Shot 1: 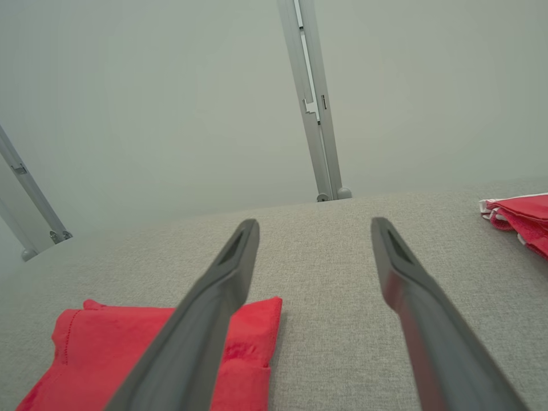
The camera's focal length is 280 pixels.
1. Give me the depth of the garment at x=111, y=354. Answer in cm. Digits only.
25.6
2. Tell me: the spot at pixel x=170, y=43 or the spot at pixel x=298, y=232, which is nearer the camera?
spot at pixel x=298, y=232
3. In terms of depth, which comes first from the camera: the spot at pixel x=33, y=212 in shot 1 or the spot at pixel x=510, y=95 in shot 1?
spot at pixel x=510, y=95 in shot 1
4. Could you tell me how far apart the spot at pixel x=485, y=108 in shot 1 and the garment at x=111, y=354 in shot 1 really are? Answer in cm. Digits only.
82.0
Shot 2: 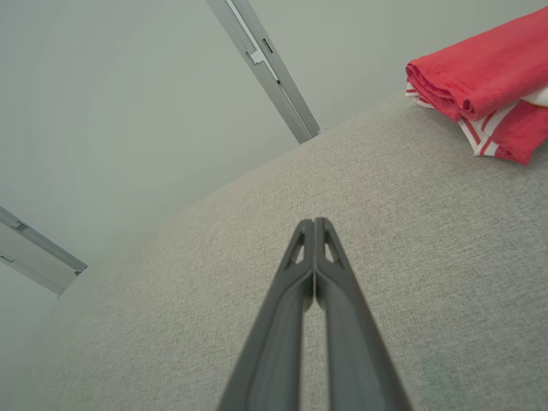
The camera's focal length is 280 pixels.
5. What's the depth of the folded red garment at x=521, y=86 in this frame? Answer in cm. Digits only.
15.9
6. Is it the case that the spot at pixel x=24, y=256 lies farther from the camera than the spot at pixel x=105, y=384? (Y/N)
Y
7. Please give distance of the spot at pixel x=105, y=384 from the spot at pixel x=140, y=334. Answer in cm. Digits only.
5.4
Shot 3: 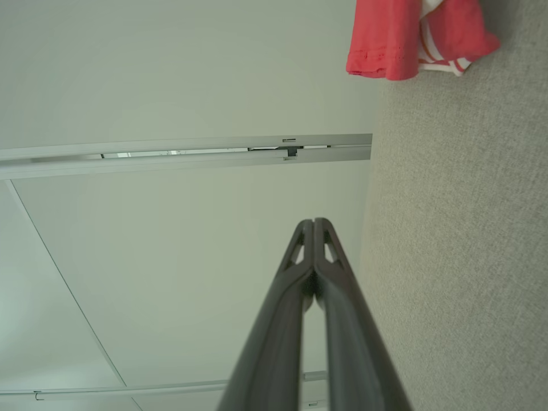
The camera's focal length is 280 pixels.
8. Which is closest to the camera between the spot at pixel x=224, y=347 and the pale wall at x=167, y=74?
pale wall at x=167, y=74
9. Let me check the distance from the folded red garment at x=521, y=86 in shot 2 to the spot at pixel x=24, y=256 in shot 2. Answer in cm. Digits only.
135.2
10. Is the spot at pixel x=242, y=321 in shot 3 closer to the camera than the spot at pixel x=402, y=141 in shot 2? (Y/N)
N
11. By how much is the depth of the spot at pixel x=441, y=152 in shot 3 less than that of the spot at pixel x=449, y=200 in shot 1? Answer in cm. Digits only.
17.2
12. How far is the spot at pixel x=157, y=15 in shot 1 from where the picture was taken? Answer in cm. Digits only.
69.0
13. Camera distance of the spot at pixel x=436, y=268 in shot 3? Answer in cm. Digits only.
22.4
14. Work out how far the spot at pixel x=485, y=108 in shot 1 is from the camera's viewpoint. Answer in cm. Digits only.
61.4
